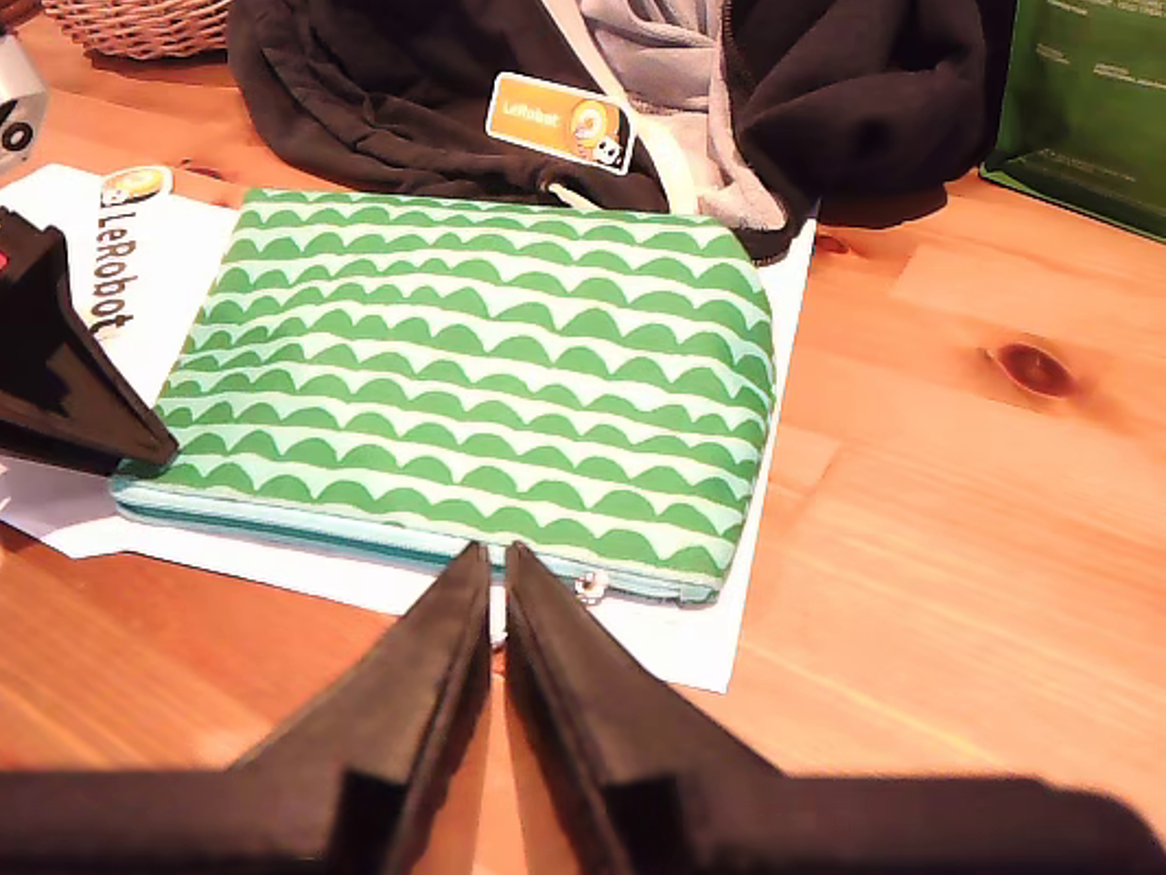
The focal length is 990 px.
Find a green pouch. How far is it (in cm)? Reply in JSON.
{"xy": [410, 379], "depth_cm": 33.9}
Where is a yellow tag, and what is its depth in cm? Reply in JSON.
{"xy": [541, 117], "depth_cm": 54.0}
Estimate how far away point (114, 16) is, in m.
0.69
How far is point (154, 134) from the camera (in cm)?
62.3
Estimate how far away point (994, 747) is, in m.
0.25
